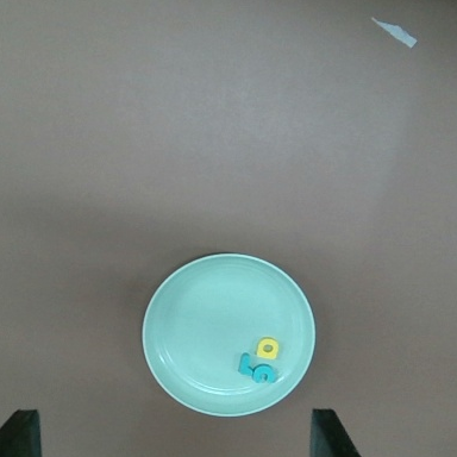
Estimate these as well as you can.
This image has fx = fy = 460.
[INFO] the teal letter located at column 258, row 369 separation from fingertips: 40 centimetres
[INFO] TCP to the green plate located at column 185, row 313 along tool axis: 38 centimetres
